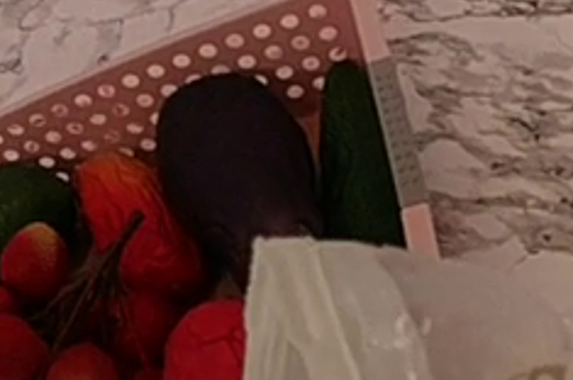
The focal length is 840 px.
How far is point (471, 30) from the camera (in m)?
0.459
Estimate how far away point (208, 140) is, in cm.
38.0
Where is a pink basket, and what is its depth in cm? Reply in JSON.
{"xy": [330, 8], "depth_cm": 39.6}
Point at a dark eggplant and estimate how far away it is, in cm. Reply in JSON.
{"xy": [237, 166], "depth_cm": 37.0}
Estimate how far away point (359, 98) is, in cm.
40.6
